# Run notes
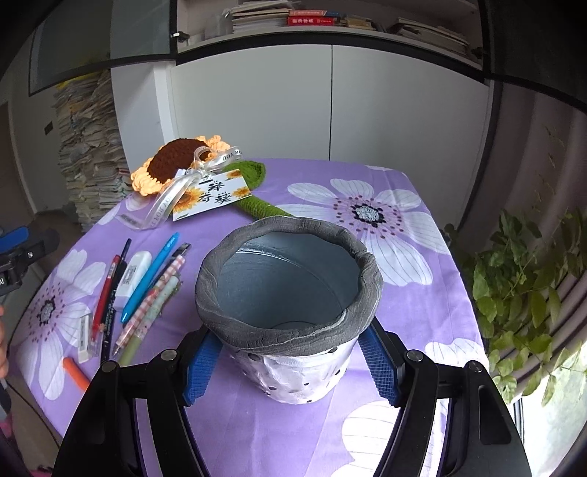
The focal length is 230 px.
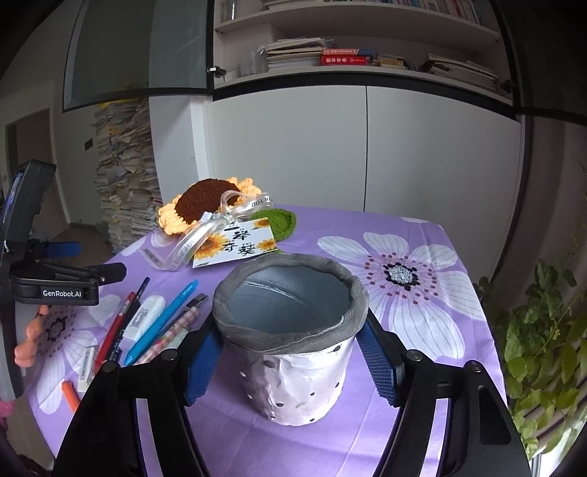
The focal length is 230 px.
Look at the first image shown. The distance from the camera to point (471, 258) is 463 millimeters.
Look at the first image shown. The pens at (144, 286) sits 193 millimeters from the camera.
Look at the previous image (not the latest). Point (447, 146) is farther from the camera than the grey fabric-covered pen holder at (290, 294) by 414 millimeters.
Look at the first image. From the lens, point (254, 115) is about 593 millimeters away.
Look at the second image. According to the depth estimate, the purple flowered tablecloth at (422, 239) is 343 millimeters from the camera.
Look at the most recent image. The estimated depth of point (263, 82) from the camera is 561 millimeters.
